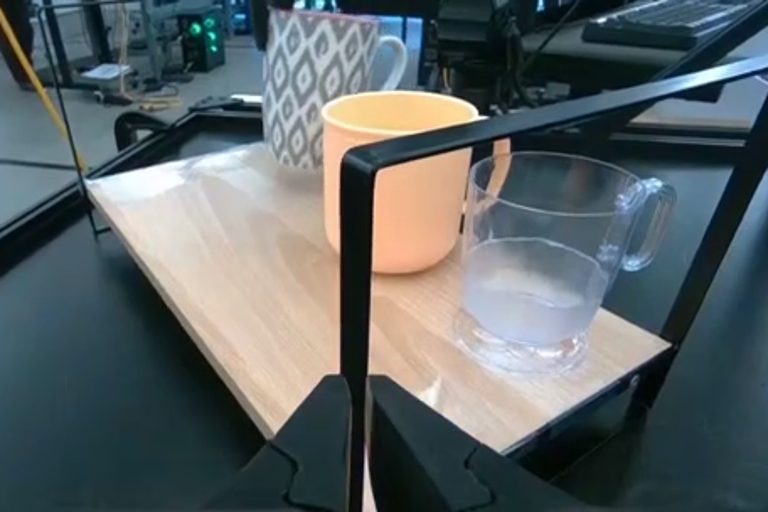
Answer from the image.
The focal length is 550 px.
Question: how much do we translate the arm in the plane perpendicular to the gripper's axis to target the white mug at <319, 85>
a: 3 mm to the left; 73 mm up
b: 3 mm to the left; 73 mm down
Answer: a: 3 mm to the left; 73 mm up

Question: Measured only along the gripper's pointing direction, how far away from the fingertips is the white mug at <319, 85>?
a: 633 mm
b: 316 mm
c: 447 mm
d: 895 mm
Answer: b: 316 mm

